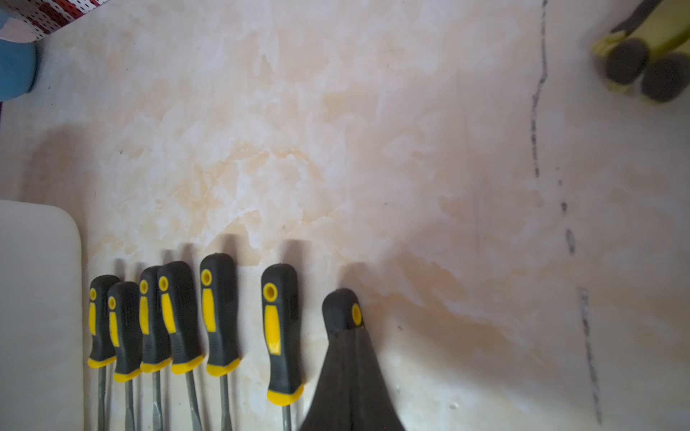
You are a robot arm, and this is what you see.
Need the farther of point (x=625, y=371) and point (x=130, y=47) from the camera. -> point (x=130, y=47)
How do point (x=166, y=367) and point (x=69, y=103) compare, which is closer to the camera? -> point (x=166, y=367)
Let me know the depth of point (x=70, y=123). Measure in centimeters. No need to be exact. Don't use digits. -> twenty-three centimetres
